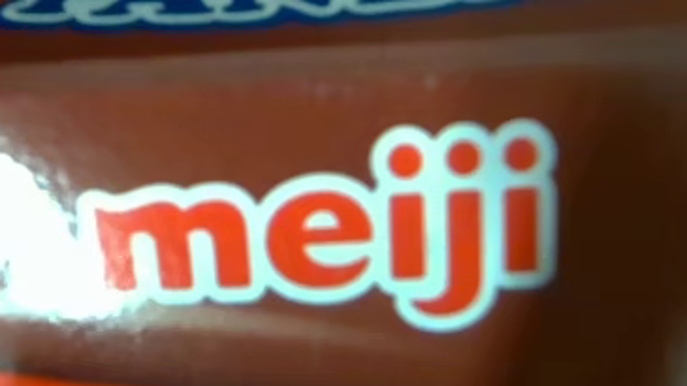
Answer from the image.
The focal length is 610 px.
From the viewpoint of this photo, pixel (46, 339) is forty-nine millimetres away.
The z-distance from the camera to pixel (0, 341) is fifty millimetres.
The direct distance between pixel (189, 304) and pixel (303, 157) works out to fifteen millimetres.
Measured from the camera, pixel (279, 200) is forty-five millimetres away.
The camera depth at pixel (303, 157) is forty-four millimetres.
The range from the camera to pixel (189, 304) is forty-eight millimetres.
The camera depth at pixel (68, 245) is forty-six millimetres.
